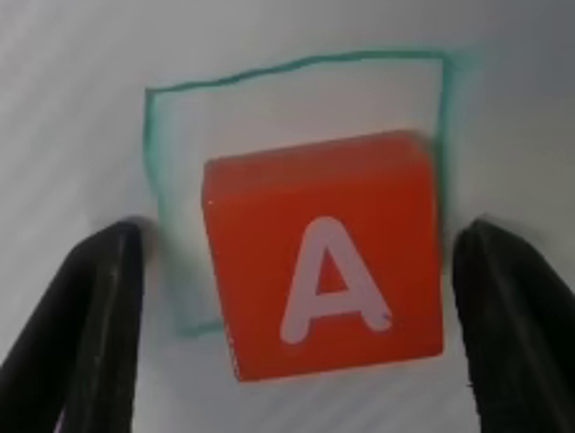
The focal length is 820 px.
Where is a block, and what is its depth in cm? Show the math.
Location: (321, 253)
Endpoints: (311, 142), (342, 367)
Span in pixels = √((342 - 311)² + (367 - 142)²) = 227 px
True span ≈ 3.1 cm
Distance from the camera = focal length × true span / span in pixels = 820 × 3.1 / 227 = 11.2 cm
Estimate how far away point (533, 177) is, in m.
0.117
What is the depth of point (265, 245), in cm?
10.7
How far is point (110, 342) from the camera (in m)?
0.099
